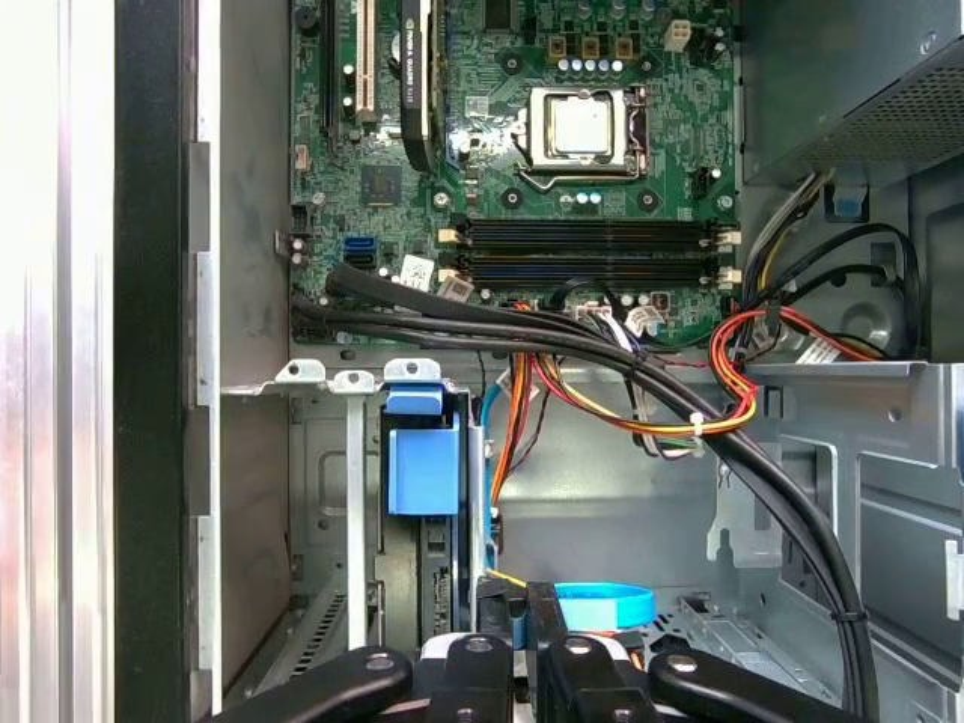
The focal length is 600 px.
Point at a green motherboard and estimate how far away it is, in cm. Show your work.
Pixel: (627, 83)
Endpoints: (292, 171), (735, 171)
Apparent size = 735 - 292 = 443 px
Actual size: about 24.4 cm
Depth = focal length * actual size / apparent size = 600 * 24.4 / 443 = 33.0 cm
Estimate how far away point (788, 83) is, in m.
0.293
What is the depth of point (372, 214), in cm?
32.3
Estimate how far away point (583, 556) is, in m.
0.341
